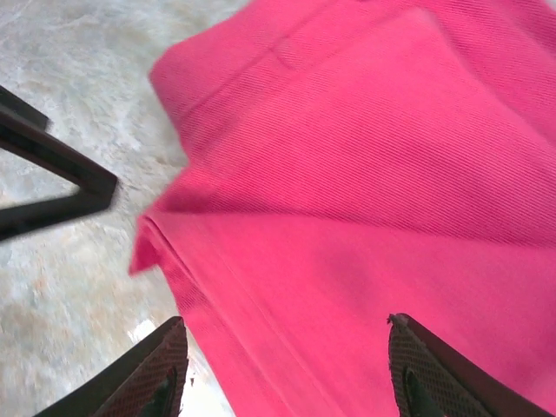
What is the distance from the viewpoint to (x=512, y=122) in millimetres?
166

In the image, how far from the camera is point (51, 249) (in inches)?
8.71

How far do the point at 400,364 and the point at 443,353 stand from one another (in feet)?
0.06

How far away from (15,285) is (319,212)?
0.675 feet

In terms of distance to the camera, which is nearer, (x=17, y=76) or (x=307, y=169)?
(x=307, y=169)

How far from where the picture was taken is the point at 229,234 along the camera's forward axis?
0.548 ft

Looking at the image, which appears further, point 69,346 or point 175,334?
point 69,346

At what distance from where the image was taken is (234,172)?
0.18m

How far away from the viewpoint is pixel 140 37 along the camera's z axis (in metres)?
0.23

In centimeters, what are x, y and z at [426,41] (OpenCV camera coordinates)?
(7.6, -8.8, 17.8)

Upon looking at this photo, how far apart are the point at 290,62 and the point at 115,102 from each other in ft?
0.42

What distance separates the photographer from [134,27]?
237 mm

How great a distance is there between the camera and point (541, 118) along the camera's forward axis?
0.566ft

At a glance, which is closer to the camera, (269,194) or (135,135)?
(269,194)

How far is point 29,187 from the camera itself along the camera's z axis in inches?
9.12

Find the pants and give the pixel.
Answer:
[365, 174]

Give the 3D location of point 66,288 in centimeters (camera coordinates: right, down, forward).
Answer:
(-13.7, 5.0, 21.5)
